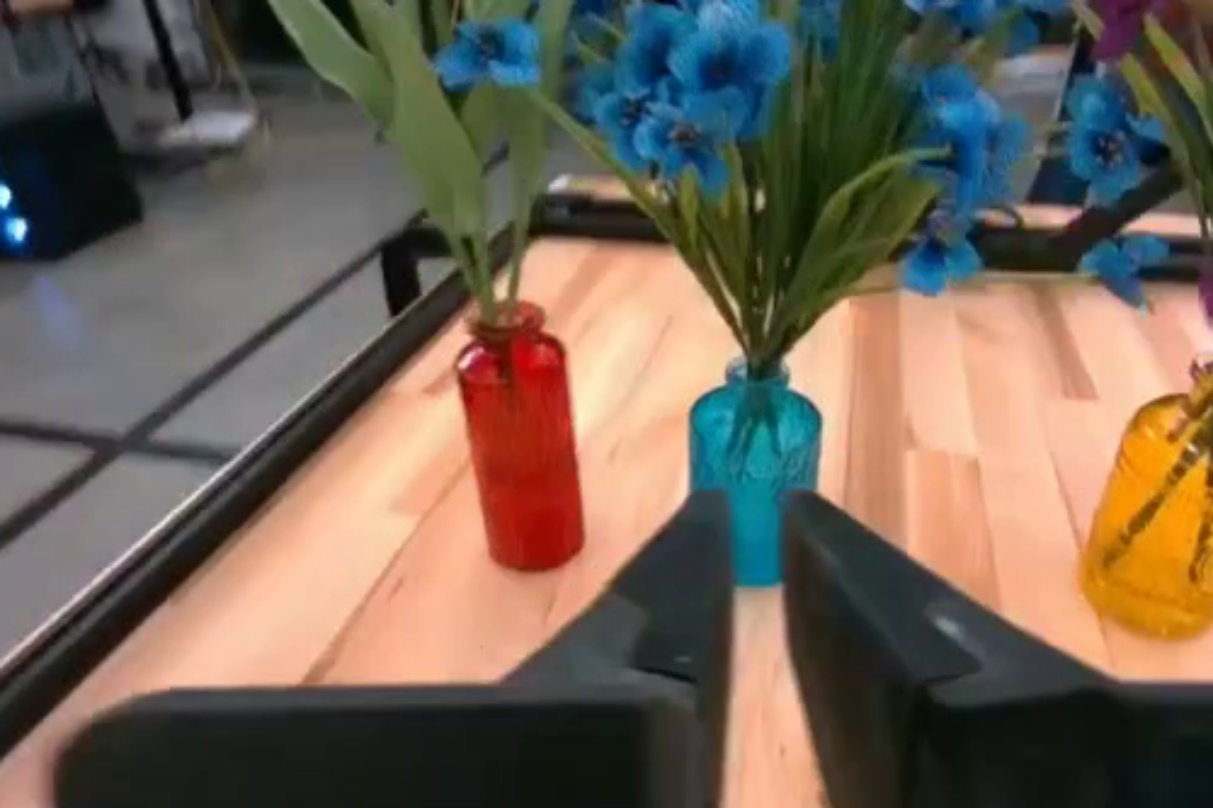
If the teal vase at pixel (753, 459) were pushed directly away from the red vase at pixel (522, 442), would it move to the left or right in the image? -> right
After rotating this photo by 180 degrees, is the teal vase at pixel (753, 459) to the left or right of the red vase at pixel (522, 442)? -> left
